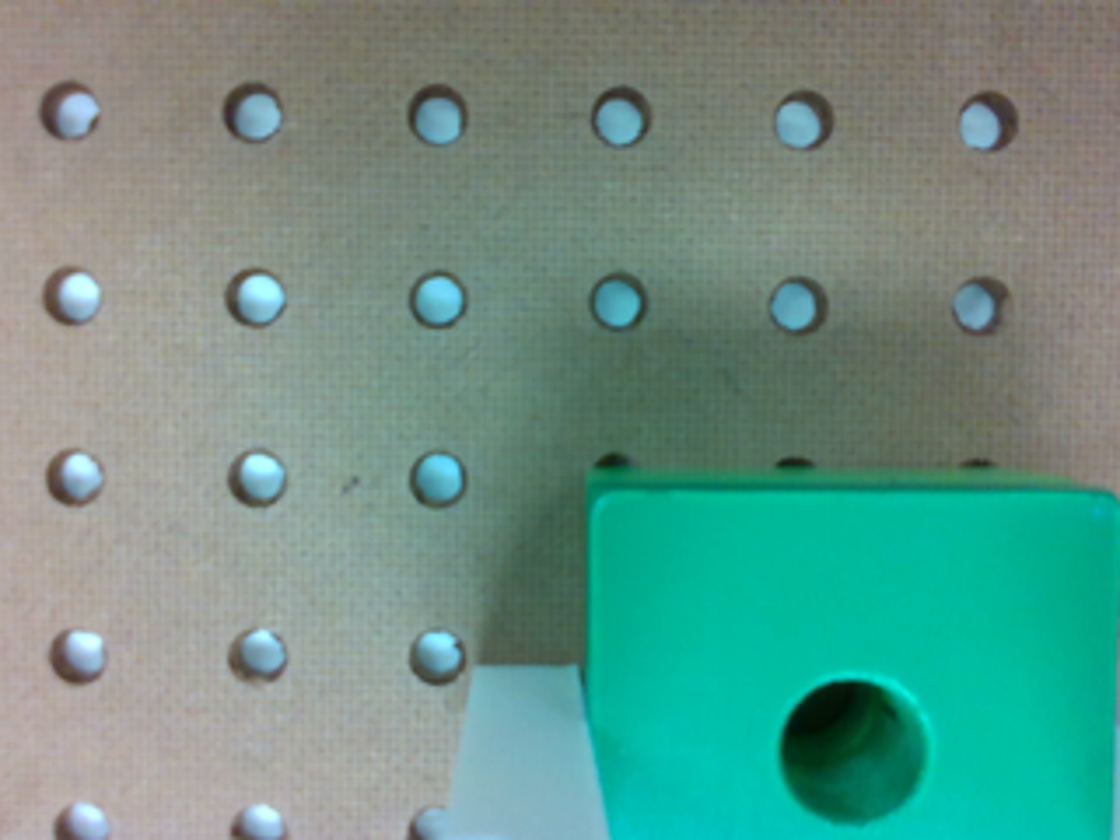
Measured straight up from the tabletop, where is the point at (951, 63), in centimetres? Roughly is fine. approx. 0 centimeters
